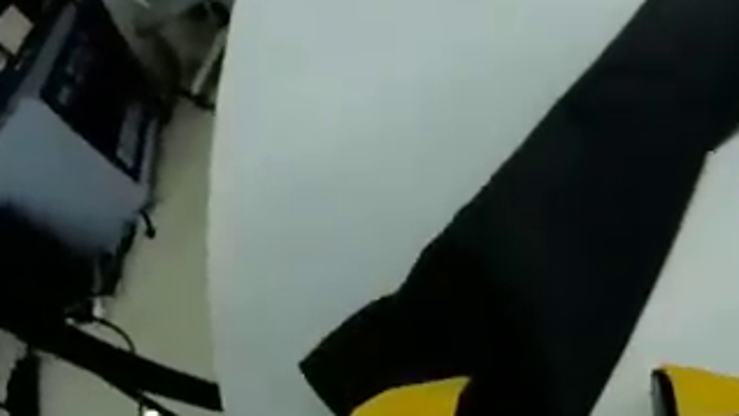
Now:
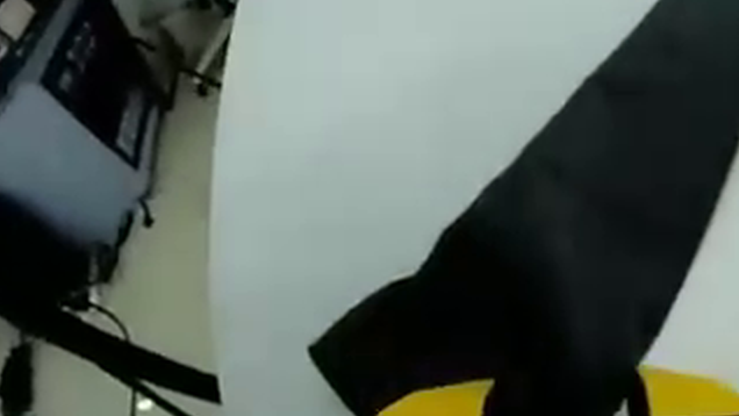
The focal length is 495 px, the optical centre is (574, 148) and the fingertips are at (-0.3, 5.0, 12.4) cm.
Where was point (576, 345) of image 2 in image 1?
[547, 354]
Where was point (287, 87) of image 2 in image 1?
[276, 106]
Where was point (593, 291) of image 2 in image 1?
[563, 303]
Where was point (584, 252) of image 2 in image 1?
[554, 267]
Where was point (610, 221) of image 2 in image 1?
[579, 237]
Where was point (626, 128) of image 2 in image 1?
[594, 149]
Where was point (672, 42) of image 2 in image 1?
[644, 61]
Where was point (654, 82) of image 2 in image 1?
[625, 102]
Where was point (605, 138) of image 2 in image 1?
[574, 159]
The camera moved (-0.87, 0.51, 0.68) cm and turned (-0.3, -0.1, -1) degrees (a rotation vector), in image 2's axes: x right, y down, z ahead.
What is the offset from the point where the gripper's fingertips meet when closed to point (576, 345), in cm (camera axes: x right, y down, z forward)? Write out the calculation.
In image 1: (547, 354)
Lens distortion: small
Corrected for the turn = (547, 354) rotated by (0.3, 0.1, 1) degrees = (544, 350)
Shift in x = 544 - 576 = -32 px
Pixels from centre = 544 - 574 = -30 px
Depth = (focal length * move right - pixels from centre * move ahead) / shift = (495 * (-0.87) - (-30) * 0.68) / (-32) = (-430.65 - (-20.4)) / (-32) = -410.25 / (-32) = 12.8 cm
Right of the camera: about 0.1 cm
Down from the camera: about 5.4 cm
Offset = (right, down, depth) - fingertips = (0.1, 5.4, 12.8) - (-0.3, 5.0, 12.4) = (0.4, 0.4, 0.4) cm
Between the fingers? yes
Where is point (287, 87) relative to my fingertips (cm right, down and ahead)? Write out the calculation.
In image 1: (276, 106)
Lens distortion: too large to triangulate
Estimated depth: about 23.5 cm
Right of the camera: about -15.6 cm
Down from the camera: about -3.4 cm
Offset = (right, down, depth) - fingertips = (-15.6, -3.4, 23.5) - (-0.3, 5.0, 12.4) = (-15.3, -8.4, 11.1) cm
Between the fingers? no
